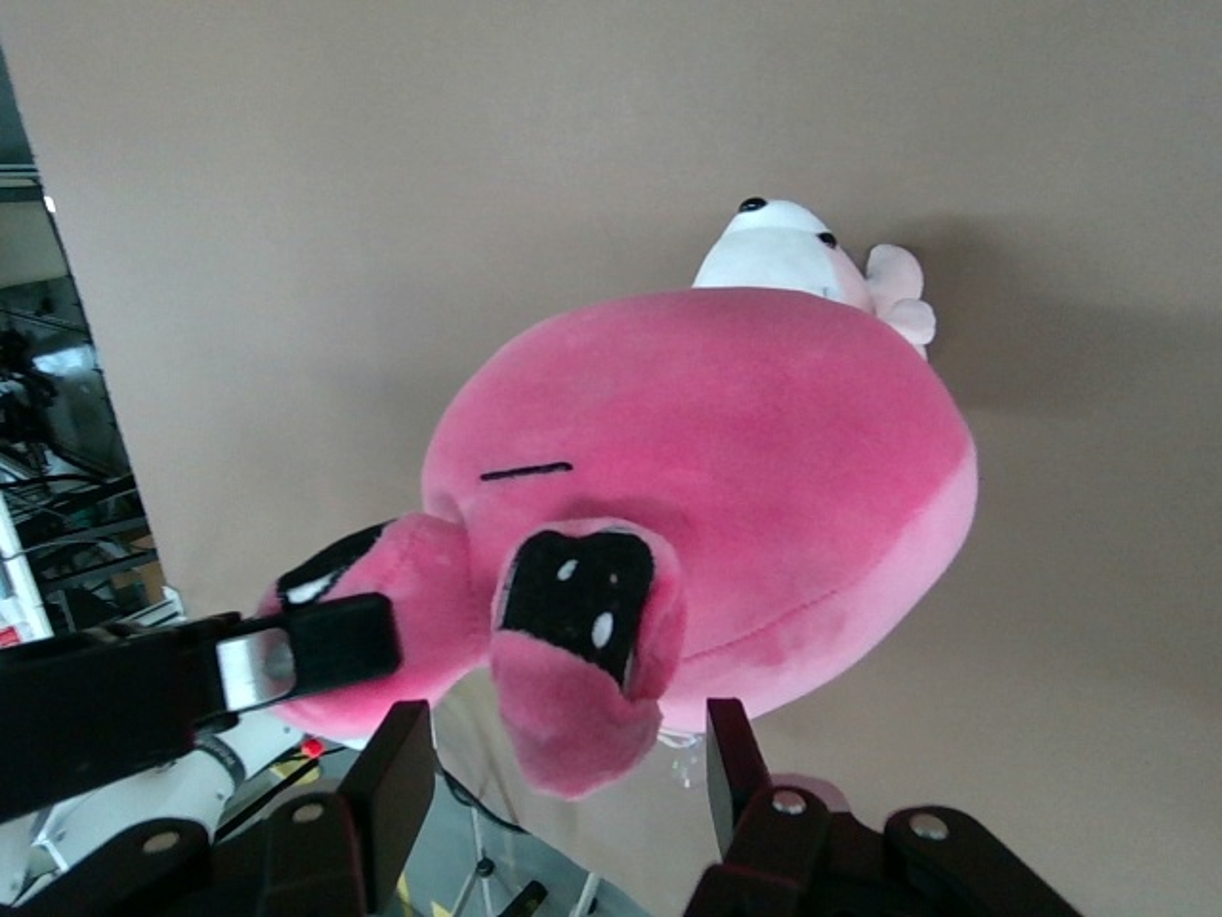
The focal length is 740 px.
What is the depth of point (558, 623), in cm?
14.6
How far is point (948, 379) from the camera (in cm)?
48.4
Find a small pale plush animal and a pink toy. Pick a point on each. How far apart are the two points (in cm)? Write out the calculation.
Small pale plush animal: at (778, 247), depth ≈ 37.0 cm
Pink toy: at (697, 491), depth ≈ 18.3 cm
Offset in the image plane ≈ 13.0 cm
Depth offset = 37.0 − 18.3 = 18.7 cm
Distance = √(offset in the image plane² + depth offset²) = √(13.0² + 18.7²) = 22.8 cm
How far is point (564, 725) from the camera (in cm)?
14.1
